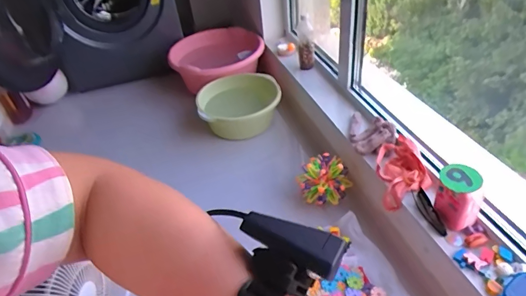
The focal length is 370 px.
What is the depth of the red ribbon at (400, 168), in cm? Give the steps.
Opposite edges: (378, 151), (402, 204)
Actual size ≈ 16.8 cm
Apparent size = √((402 − 378)² + (204 − 151)²) = 58 px
Distance from the camera = focal length × actual size / apparent size = 370 × 16.8 / 58 = 107.2 cm
